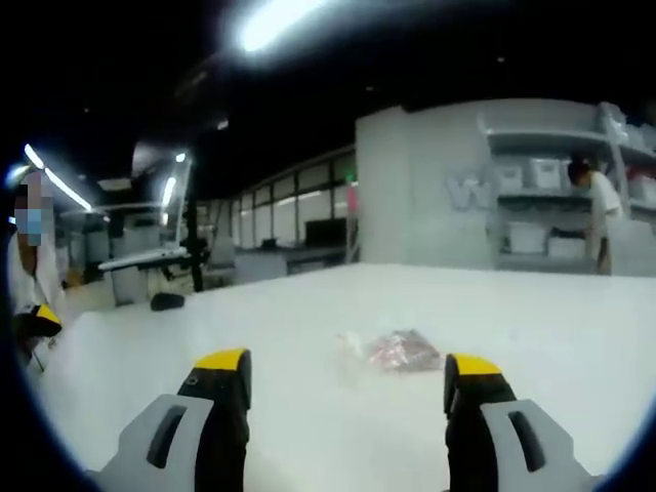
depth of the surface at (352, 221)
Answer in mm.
It's roughly 3607 mm from the lens.
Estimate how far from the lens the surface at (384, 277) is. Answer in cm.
73.6 cm, roughly.
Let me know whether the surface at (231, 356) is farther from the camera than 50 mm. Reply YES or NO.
YES
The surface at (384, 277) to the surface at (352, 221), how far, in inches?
I get 115.7 in.
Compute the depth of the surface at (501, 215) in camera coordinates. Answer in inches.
Around 82.1 in.
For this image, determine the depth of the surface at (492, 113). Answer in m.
It's roughly 2.003 m from the lens.
